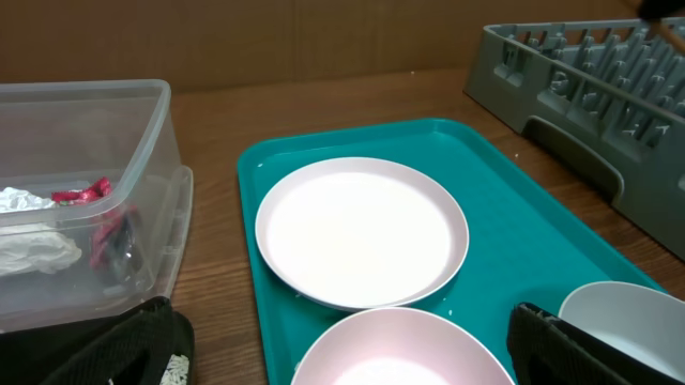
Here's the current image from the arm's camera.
Prompt: What is the distance that the fingertips are from the white bowl at <393, 345>?
Options: 13.7cm | 5.2cm | 8.5cm
Response: 13.7cm

Prompt: What distance is the white plate at <362, 231> from the camera at?
Options: 32.0cm | 7.2cm | 15.2cm
Response: 32.0cm

Prompt: Estimate how far the white plate at <362, 231> sits to the left or right of the gripper tips. Measure in centimetres.
Response: right: 1.8cm

Prompt: to reach the grey dish rack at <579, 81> do the jaws go right?
Options: Yes | No
Response: Yes

Prompt: In the gripper frame, what's the up/down move from the current aim to the grey dish rack in centimetres?
Response: up: 1.3cm

